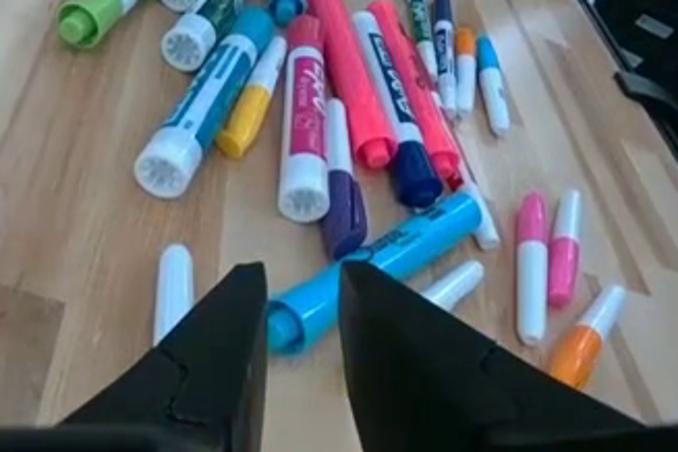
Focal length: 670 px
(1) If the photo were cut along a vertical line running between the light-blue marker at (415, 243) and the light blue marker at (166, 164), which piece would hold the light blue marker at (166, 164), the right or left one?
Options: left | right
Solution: left
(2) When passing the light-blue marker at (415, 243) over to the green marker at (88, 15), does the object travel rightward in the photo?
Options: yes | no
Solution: no
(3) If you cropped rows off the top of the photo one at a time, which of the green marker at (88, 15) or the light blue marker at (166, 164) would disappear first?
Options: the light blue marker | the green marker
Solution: the green marker
